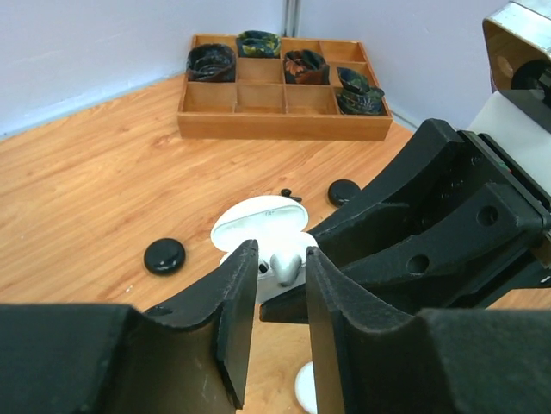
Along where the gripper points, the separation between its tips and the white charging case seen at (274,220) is 1.7cm.
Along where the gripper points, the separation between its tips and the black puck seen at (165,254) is 13.3cm.
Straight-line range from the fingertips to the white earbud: 0.6cm.
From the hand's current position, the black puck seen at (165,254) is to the left.
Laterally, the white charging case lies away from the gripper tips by 0.3cm left.
